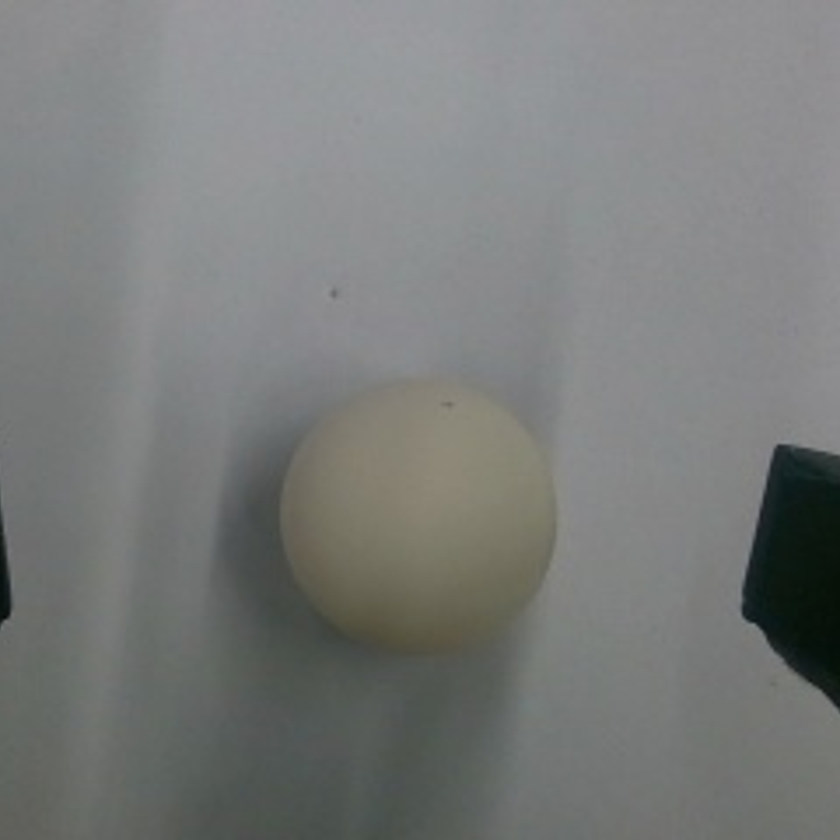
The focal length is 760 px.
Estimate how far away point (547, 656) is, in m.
0.14
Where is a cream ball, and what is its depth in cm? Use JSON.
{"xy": [418, 516], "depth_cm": 9.9}
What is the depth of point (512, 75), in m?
0.14
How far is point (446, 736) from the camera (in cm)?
13.8
